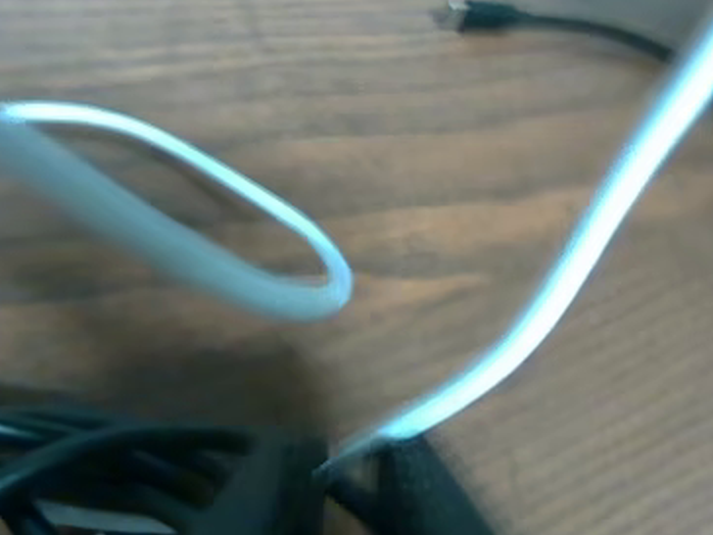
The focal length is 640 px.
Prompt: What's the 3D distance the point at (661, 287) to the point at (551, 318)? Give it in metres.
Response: Just about 0.040 m.

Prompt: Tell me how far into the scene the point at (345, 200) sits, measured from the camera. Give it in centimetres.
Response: Estimated at 16.1 cm.

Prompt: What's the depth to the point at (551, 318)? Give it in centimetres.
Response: That's 15.9 cm.

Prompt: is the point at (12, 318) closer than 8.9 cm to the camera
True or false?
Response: False.

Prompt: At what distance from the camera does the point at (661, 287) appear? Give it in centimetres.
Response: The point at (661, 287) sits about 17.6 cm away.

